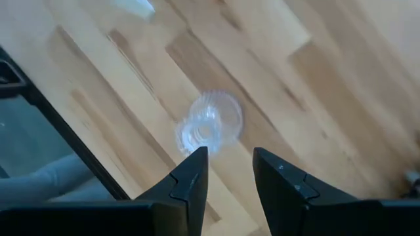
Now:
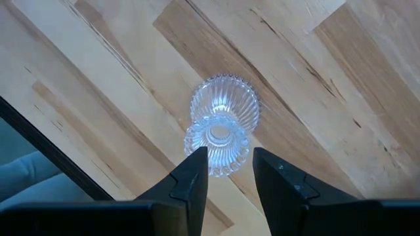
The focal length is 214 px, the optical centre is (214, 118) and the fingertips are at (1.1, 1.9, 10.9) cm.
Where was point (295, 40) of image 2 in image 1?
[274, 66]
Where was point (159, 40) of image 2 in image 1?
[168, 62]
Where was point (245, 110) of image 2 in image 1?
[231, 118]
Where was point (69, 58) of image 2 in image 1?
[101, 73]
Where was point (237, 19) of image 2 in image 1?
[228, 49]
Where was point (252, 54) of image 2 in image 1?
[239, 75]
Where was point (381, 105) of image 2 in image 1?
[343, 121]
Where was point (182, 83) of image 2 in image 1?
[184, 95]
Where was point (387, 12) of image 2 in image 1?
[344, 48]
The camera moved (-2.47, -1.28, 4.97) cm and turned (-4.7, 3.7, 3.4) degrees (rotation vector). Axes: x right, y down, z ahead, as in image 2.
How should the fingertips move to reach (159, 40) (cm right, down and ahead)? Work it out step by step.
Match in image 1: (168, 62)
Lens distortion: small, but the parallax is too slight for a reliable depth
Depth ≈ 19.9 cm
Right of the camera = (x - centre x) × depth / focal length = (159 - 214) × 19.9 / 214 = -5.1 cm
Down from the camera = (y - centre y) × depth / focal length = (40 - 118) × 19.9 / 214 = -7.3 cm
From the fingertips = (right, down, depth) - fingertips = (-5.1, -7.3, 19.9) - (1.1, 1.9, 10.9) = (-6.2, -9.2, 9.0) cm
Would closing now pinch that exact spot? no
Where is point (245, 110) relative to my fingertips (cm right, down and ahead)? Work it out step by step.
Match in image 1: (231, 118)
Lens distortion: small
With the camera's turn undone = (231, 118) rotated by (4.7, -3.7, -3.4) degrees = (217, 100)
Parallax in x = 217 - 245 = -28 px
Pixels from centre = 217 - 214 = 3 px
Depth = (focal length × move right - pixels from centre × move ahead) / parallax = (214 × (-2.47) - 3 × 4.97) / (-28) = (-528.58 - 14.91) / (-28) = -543.49 / (-28) = 19.4 cm
Right of the camera = (x - centre x) × depth / focal length = (245 - 214) × 19.4 / 214 = 2.8 cm
Down from the camera = (y - centre y) × depth / focal length = (110 - 118) × 19.4 / 214 = -0.7 cm
From the fingertips = (right, down, depth) - fingertips = (2.8, -0.7, 19.4) - (1.1, 1.9, 10.9) = (1.7, -2.6, 8.5) cm
Would closing now pinch that exact spot? no
